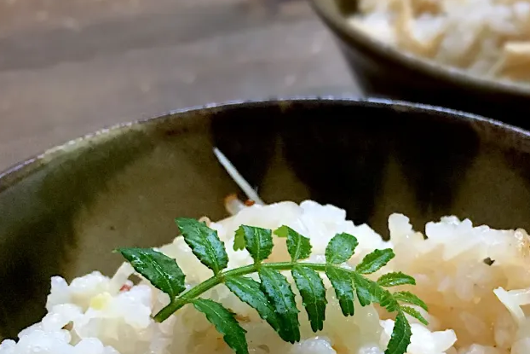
In the real world, how long is the serrated green leaf near x=280, y=304?
Answer:
0.012 m
Tell me how far into the scene the sansho leaf sprig near x=279, y=282 sits, measured from the camera.
Options: 0.109 m | 0.193 m
Answer:
0.193 m
